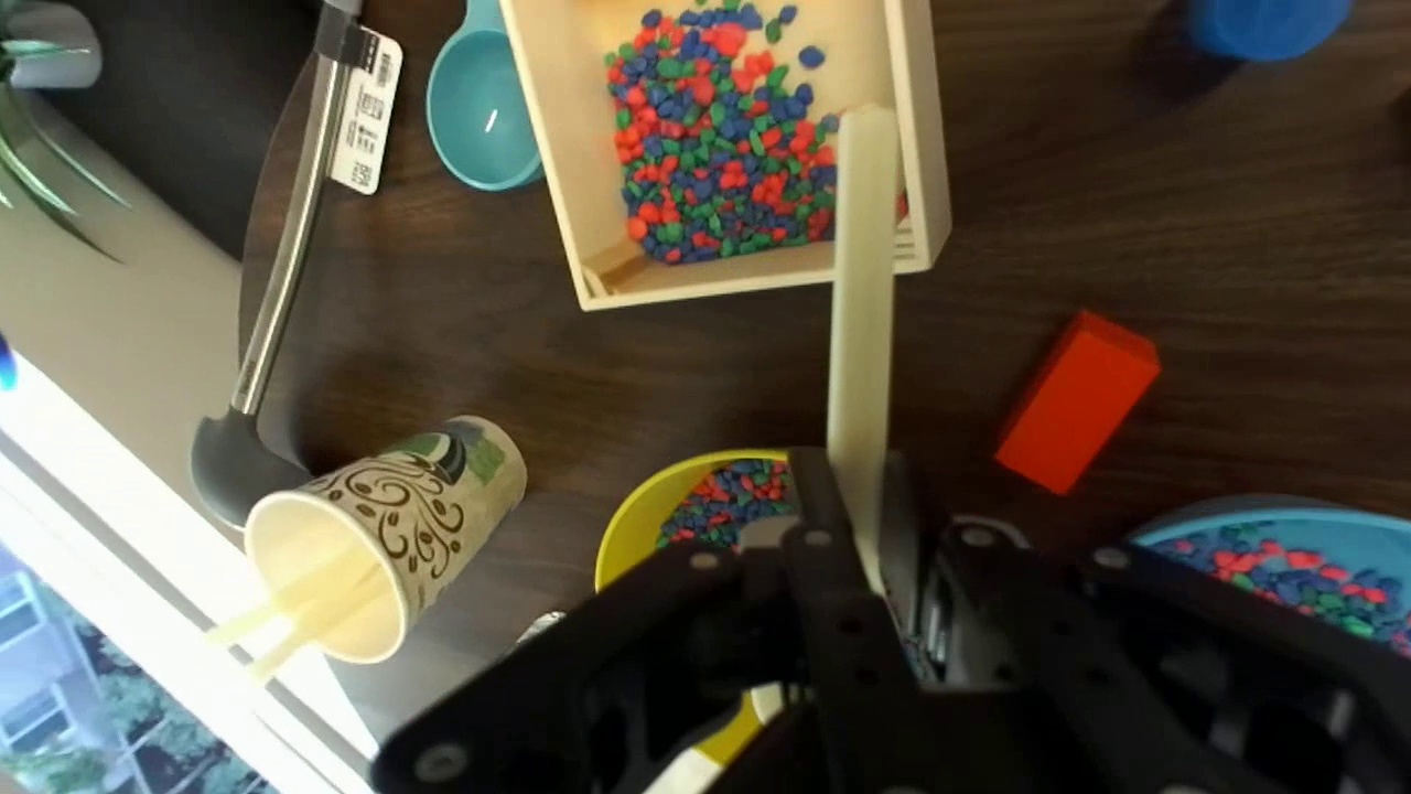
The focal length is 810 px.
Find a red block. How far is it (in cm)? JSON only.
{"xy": [1080, 401], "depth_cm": 28.6}
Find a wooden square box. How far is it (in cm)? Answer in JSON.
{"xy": [921, 145], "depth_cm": 25.2}
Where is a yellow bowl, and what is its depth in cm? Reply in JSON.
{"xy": [634, 518], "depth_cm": 34.5}
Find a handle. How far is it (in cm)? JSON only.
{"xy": [860, 332], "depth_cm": 15.4}
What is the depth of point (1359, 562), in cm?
29.6
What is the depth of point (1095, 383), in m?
0.28
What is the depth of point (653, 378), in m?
0.39
